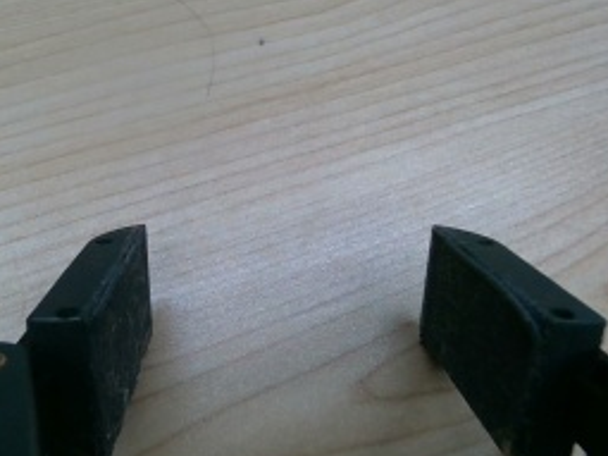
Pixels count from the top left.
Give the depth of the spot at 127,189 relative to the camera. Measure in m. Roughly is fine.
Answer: Close to 0.15 m.
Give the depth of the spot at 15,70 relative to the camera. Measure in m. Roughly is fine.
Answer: Close to 0.16 m.
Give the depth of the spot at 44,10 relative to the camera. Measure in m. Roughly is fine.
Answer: Close to 0.18 m.
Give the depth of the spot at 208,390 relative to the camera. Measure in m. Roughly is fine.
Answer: Close to 0.13 m.
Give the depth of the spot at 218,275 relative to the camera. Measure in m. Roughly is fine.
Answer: Close to 0.14 m.
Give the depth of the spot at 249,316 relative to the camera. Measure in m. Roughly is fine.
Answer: Close to 0.14 m.
